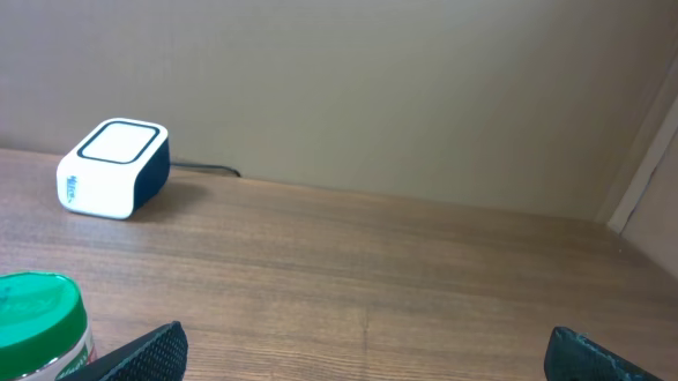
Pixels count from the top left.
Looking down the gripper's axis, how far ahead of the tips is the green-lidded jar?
To be level with the green-lidded jar, the gripper must still advance 0.08 m.
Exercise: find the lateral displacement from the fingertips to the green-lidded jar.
I need to move sideways to line up with the green-lidded jar, and the move is 0.18 m left.
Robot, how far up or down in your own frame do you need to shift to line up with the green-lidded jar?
In the wrist camera image, the vertical offset of the green-lidded jar from the gripper's pointing line is 0.08 m down.
